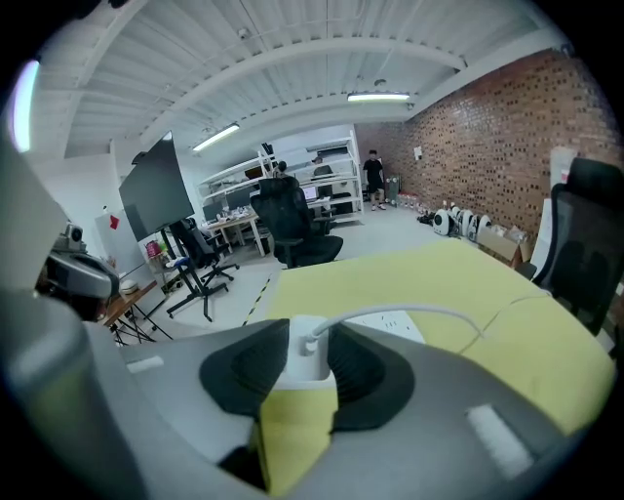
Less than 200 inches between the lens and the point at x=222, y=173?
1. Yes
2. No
1.
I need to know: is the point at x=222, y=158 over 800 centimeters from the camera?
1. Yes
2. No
2.
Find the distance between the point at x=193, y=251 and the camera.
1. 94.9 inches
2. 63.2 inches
2.
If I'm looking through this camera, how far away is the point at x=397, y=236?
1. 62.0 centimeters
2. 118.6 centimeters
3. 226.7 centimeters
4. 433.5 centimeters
3.
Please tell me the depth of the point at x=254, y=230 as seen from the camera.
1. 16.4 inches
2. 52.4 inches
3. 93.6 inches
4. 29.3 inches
3.
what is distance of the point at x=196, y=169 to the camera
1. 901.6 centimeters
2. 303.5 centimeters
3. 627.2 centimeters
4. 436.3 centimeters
2.
